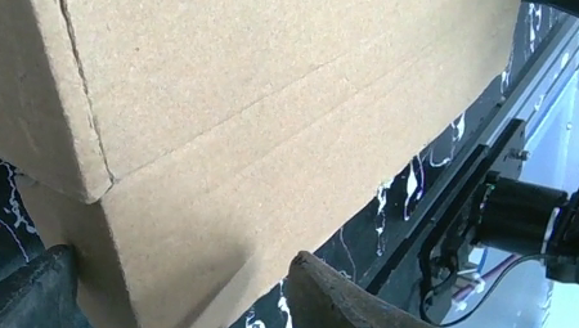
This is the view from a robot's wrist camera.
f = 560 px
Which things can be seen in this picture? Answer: A cardboard box, dark gripper fingers, a black streaked surface, a dark rail, a black cylindrical part and some cables.
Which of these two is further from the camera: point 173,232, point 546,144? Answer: Point 546,144
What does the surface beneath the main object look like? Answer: Black with white marble-like streaks
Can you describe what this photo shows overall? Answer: A plain brown cardboard box fills much of the view, seen up close and at a tilt. Dark gripper fingers reach in from the bottom and the left edge. On the right there is a black rail with a cylindrical black part and some cables against a pale bluish background.
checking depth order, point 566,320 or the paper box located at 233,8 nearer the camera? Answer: The paper box located at 233,8
